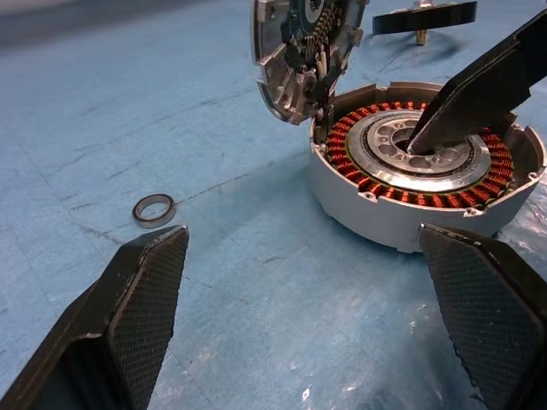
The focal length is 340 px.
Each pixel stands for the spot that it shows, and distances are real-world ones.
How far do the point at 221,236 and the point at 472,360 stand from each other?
10.5cm

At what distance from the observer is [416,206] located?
11.6 cm

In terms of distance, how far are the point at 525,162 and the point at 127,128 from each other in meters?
0.224

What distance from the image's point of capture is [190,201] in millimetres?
172

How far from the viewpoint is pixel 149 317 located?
0.244 ft

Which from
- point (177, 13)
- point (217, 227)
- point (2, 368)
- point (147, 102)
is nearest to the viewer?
point (2, 368)

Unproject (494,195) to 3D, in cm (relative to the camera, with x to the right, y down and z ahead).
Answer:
(8.1, -0.4, 12.4)

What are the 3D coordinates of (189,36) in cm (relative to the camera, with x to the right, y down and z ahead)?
(-9.0, -18.2, 36.8)

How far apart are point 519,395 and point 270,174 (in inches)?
5.55

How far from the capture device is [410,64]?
0.291 m

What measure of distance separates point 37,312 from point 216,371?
0.245 ft

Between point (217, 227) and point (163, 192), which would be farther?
point (163, 192)

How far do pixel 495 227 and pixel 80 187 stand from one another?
198 millimetres

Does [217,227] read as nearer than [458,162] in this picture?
No

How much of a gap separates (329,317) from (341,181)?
0.166 ft

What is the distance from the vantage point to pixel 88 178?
190 millimetres

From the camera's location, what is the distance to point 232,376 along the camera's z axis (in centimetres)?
10.9

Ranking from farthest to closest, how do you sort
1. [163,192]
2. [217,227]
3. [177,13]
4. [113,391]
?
[177,13]
[163,192]
[217,227]
[113,391]

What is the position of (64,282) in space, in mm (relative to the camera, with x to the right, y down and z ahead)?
(-85, 32, 138)

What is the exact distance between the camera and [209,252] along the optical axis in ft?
0.482

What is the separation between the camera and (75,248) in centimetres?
15.2

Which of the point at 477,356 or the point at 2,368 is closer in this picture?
the point at 477,356

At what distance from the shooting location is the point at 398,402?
10.1 cm
